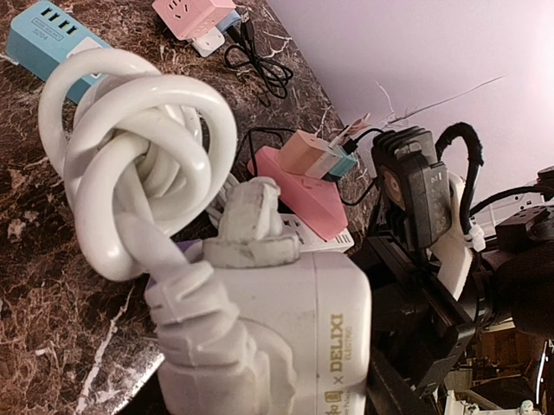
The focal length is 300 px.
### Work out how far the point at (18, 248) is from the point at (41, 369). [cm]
Just about 8.1 cm.

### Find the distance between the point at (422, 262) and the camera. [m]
Close to 0.150 m.

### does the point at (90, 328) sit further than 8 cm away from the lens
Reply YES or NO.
YES

